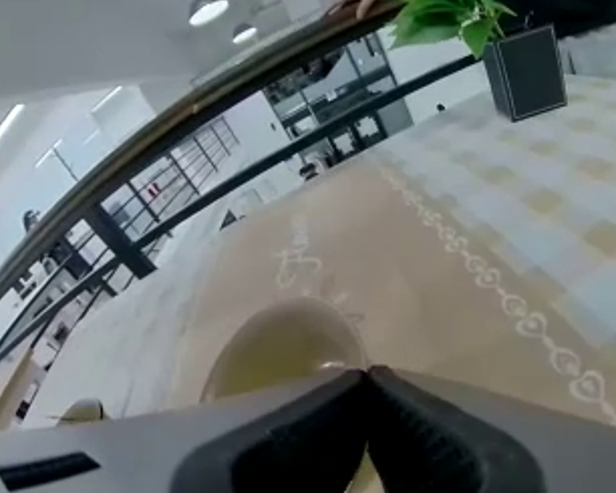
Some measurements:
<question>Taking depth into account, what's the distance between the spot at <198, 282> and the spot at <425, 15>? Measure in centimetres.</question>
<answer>47.7 cm.</answer>
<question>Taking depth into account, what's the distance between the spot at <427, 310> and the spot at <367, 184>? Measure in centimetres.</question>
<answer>25.3 cm.</answer>
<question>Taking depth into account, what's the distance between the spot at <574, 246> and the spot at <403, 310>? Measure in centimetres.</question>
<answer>14.2 cm.</answer>
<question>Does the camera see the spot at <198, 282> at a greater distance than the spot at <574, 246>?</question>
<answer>Yes.</answer>
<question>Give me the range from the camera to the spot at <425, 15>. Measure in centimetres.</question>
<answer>25.8 cm.</answer>
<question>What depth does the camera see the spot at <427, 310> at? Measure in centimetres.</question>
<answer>21.2 cm.</answer>
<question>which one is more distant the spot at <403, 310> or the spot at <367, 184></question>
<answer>The spot at <367, 184>.</answer>
